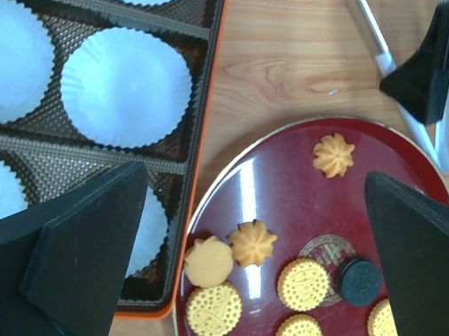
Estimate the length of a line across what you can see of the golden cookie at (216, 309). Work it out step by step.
Actual span ≈ 4.8 cm
Edge pixels: (186, 309), (241, 309)
Span in pixels = 241 − 186 = 55 px
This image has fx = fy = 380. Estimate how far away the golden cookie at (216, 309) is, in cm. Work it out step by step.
Depth = focal length × actual span / span in pixels = 380 × 4.8 / 55 = 33.2 cm
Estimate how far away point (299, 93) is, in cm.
36.6
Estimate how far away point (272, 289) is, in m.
0.351
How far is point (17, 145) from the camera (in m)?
0.247
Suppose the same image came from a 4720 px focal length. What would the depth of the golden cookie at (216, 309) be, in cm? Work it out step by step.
Depth = focal length × actual span / span in pixels = 4720 × 4.8 / 55 = 411.9 cm
